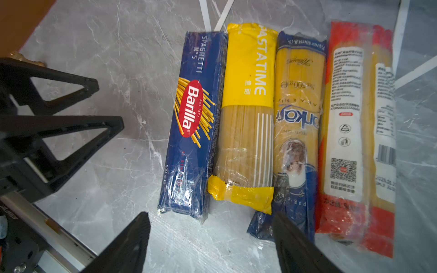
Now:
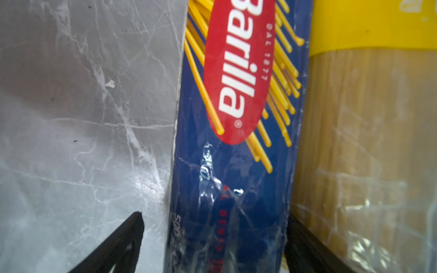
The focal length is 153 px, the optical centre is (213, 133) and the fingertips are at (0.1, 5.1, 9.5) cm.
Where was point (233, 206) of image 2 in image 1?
[185, 158]
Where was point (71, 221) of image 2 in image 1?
[117, 188]
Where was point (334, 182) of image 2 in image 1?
[225, 152]
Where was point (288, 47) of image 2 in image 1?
[208, 106]
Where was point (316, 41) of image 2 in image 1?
[222, 103]
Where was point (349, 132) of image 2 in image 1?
[229, 133]
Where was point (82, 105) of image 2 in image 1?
[130, 131]
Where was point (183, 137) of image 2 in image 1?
[171, 137]
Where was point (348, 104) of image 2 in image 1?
[229, 124]
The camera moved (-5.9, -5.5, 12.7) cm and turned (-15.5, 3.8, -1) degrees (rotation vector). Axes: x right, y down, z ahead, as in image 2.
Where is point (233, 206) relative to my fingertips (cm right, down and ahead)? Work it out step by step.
Same point in image 1: (185, 158)
Lens distortion: small
With the camera's turn undone = (185, 158) rotated by (15.5, -3.8, 1) degrees = (174, 116)
Disparity in y = 116 − 206 = -90 px
Pixels from centre = 116 − 133 = -17 px
Depth = (focal length × move down − pixels from centre × move ahead) / disparity = (153 × (-5.5) − (-17) × 12.7) / (-90) = (-841.5 − (-215.9)) / (-90) = -625.6 / (-90) = 7.0 cm
Right of the camera ≈ 0.9 cm
Down from the camera ≈ 3.1 cm
Offset = (right, down, depth) − fingertips = (0.9, 3.1, 7.0) − (0.1, 5.1, 9.5) = (0.8, -2.0, -2.5) cm
Between the fingers? no
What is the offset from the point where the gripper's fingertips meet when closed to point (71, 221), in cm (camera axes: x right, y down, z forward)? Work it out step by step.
Same point in image 1: (117, 188)
Lens distortion: small
With the camera's turn undone = (117, 188) rotated by (15.5, -3.8, 1) degrees = (108, 144)
Disparity in y = 144 − 221 = -77 px
Pixels from centre = 144 − 133 = 11 px
Depth = (focal length × move down − pixels from centre × move ahead) / disparity = (153 × (-5.5) − 11 × 12.7) / (-77) = (-841.5 − 139.7) / (-77) = -981.2 / (-77) = 12.7 cm
Right of the camera ≈ -11.8 cm
Down from the camera ≈ 6.8 cm
Offset = (right, down, depth) − fingertips = (-11.8, 6.8, 12.7) − (0.1, 5.1, 9.5) = (-11.9, 1.7, 3.2) cm
Between the fingers? no
